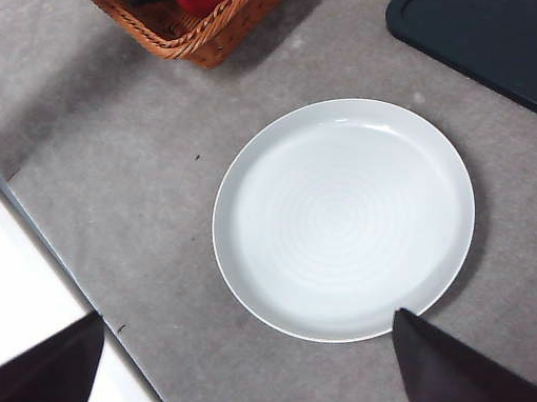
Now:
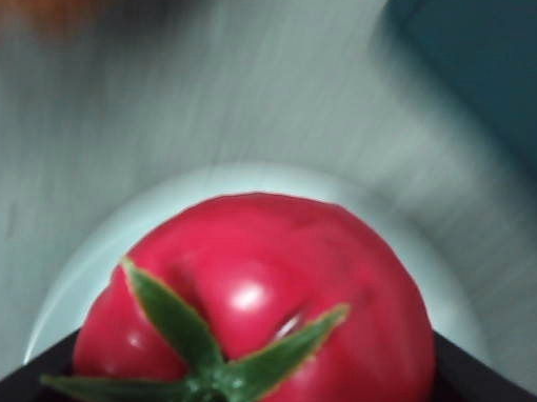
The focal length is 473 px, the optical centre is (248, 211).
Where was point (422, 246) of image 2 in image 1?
[432, 123]
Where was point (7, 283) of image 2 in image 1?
[204, 187]
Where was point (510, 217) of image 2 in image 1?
[482, 99]
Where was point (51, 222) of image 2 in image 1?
[224, 154]
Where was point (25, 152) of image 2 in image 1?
[208, 123]
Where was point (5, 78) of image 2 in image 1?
[195, 91]
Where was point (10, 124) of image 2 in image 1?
[199, 112]
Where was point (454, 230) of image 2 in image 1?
[450, 113]
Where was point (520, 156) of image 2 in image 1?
[481, 66]
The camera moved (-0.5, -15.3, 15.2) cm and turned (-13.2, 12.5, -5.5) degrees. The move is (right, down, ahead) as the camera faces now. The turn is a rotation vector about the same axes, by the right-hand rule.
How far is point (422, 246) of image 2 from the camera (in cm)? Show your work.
In image 1: (432, 123)
Lens distortion: small
With the camera's turn undone = (432, 123) rotated by (13.2, -12.5, 5.5) degrees = (341, 26)
Shift in y = 26 - 246 = -220 px
Pixels from centre = 26 - 211 = -185 px
Depth = (focal length * move down - pixels from centre * move ahead) / shift = (473 * (-15.3) - (-185) * 15.2) / (-220) = (-7236.9 - (-2812)) / (-220) = -4424.9 / (-220) = 20.1 cm
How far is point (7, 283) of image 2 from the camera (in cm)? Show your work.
In image 1: (204, 187)
Lens distortion: small
With the camera's turn undone = (204, 187) rotated by (13.2, -12.5, 5.5) degrees = (100, 60)
Shift in y = 60 - 283 = -223 px
Pixels from centre = 60 - 211 = -151 px
Depth = (focal length * move down - pixels from centre * move ahead) / shift = (473 * (-15.3) - (-151) * 15.2) / (-223) = (-7236.9 - (-2295.2)) / (-223) = -4941.7 / (-223) = 22.2 cm
